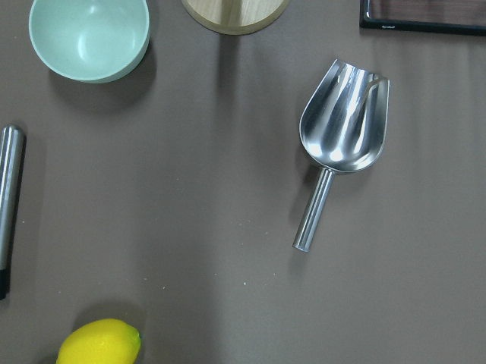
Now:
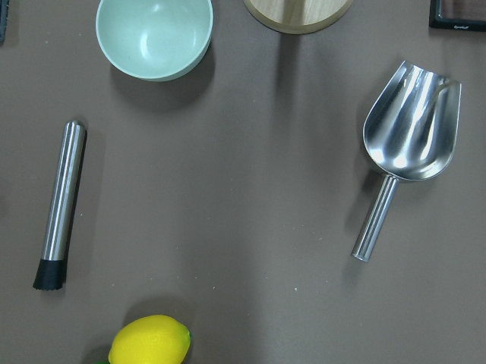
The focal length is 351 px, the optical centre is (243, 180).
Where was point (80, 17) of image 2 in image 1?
[14, 20]
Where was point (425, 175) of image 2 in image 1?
[358, 167]
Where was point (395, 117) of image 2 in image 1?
[330, 113]
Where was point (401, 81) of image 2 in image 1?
[334, 79]
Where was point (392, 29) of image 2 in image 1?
[325, 29]
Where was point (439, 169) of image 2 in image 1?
[370, 161]
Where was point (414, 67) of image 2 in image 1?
[347, 65]
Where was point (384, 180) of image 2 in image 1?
[321, 173]
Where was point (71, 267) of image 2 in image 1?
[14, 276]
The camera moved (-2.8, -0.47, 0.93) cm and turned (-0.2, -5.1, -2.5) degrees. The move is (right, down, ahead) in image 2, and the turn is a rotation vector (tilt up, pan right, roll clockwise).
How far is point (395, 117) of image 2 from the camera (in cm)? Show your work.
Same point in image 1: (330, 113)
Lens distortion: small
Without the rotation = (330, 113) rotated by (0.2, 5.1, 2.5) degrees = (367, 115)
Parallax in x = 367 - 395 = -28 px
Pixels from centre = 367 - 243 = 124 px
Depth = (focal length * move right - pixels from centre * move ahead) / parallax = (351 * (-2.8) - 124 * 0.93) / (-28) = (-982.8 - 115.32) / (-28) = -1098.12 / (-28) = 39.2 cm
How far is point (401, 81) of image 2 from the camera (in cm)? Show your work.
Same point in image 1: (334, 79)
Lens distortion: small
Without the rotation = (334, 79) rotated by (0.2, 5.1, 2.5) degrees = (373, 80)
Parallax in x = 373 - 401 = -28 px
Pixels from centre = 373 - 243 = 130 px
Depth = (focal length * move right - pixels from centre * move ahead) / parallax = (351 * (-2.8) - 130 * 0.93) / (-28) = (-982.8 - 120.9) / (-28) = -1103.7 / (-28) = 39.4 cm
